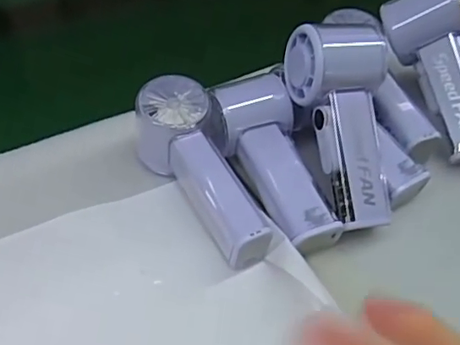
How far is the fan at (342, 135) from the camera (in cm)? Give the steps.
Opposite edges: (338, 24), (345, 230)
True span ≈ 15.4 cm
Apparent span = √((345 − 338)² + (230 − 24)²) = 206 px
Focal length ≈ 550 px
Depth = focal length × true span / apparent span = 550 × 15.4 / 206 = 41.1 cm
